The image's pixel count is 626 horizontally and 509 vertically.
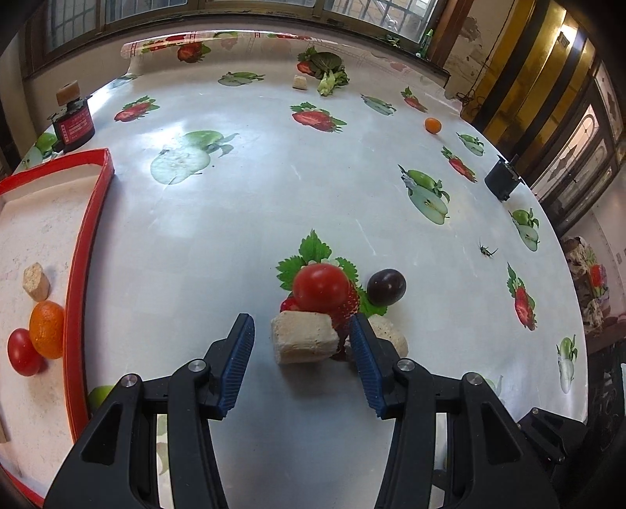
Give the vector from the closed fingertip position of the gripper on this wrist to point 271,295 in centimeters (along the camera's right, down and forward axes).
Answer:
(-1.9, -1.0, 2.2)

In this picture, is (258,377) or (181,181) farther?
(181,181)

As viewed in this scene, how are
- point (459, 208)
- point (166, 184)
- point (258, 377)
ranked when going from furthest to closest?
point (459, 208) → point (166, 184) → point (258, 377)

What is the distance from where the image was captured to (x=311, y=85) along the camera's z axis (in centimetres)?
37.1

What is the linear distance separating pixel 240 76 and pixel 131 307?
434mm

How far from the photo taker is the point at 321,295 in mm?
134

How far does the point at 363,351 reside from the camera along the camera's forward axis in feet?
0.306

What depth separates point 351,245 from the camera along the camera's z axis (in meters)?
0.187

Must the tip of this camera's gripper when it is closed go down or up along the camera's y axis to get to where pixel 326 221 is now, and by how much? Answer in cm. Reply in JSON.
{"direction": "up", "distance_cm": 6.4}

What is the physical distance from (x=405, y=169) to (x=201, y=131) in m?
0.251

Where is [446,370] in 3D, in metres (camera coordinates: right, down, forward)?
(0.112, 0.087, 0.146)

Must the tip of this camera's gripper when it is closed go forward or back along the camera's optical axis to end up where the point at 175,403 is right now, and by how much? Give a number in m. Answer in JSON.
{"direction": "back", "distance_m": 0.074}

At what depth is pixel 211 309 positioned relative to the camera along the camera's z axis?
0.456ft

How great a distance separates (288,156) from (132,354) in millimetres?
218

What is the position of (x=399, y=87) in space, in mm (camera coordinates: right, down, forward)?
(251, -431, 463)

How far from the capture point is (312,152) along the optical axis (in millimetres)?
243

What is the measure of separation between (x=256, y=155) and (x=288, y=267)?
0.414 ft

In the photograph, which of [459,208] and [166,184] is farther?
[459,208]

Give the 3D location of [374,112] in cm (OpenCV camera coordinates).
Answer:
(13.0, -25.6, 35.7)

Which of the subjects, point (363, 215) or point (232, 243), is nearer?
point (232, 243)

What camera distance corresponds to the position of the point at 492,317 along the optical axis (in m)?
0.182

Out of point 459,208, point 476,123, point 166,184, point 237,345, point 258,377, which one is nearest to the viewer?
point 237,345

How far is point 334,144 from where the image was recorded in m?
0.261

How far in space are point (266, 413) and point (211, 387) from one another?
6.2cm

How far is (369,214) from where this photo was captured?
0.688ft

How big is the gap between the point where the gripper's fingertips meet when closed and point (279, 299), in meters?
0.027

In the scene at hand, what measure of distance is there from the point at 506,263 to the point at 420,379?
28.7cm
